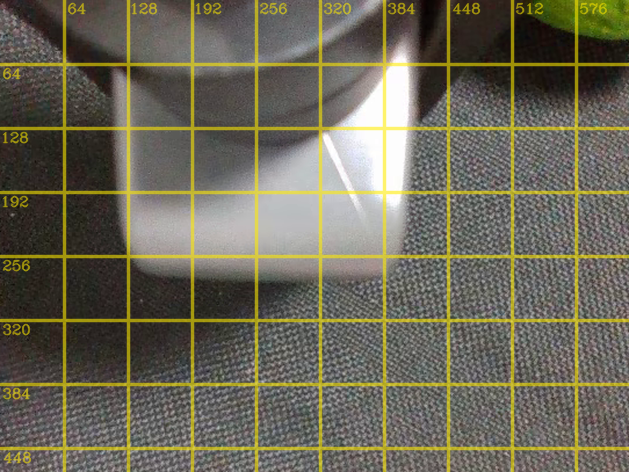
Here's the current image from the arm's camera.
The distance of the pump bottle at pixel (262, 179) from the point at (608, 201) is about 5.7 in.
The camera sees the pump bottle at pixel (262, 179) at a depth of 3.5 in.
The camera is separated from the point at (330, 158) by 3.5 in.
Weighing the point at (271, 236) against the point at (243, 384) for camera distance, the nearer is the point at (271, 236).
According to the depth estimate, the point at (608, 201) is 7.9 in from the camera.
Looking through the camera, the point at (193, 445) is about 7.6 in away.
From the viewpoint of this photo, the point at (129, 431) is 7.6 in away.
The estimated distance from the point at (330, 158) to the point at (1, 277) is 5.2 in.
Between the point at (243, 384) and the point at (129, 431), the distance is 1.3 in.
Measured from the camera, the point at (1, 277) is 7.4 in away.
